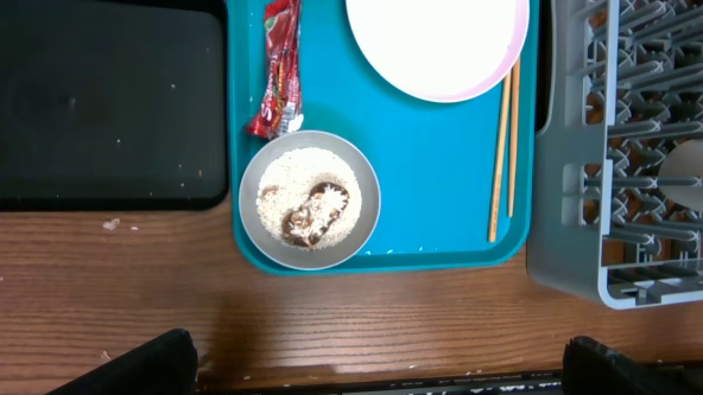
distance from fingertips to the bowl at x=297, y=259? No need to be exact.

25 centimeters.

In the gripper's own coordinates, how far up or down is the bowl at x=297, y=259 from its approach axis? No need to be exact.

Down by 11 centimeters.

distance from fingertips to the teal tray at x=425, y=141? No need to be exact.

32 centimeters.

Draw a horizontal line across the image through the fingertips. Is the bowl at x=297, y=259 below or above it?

Above.

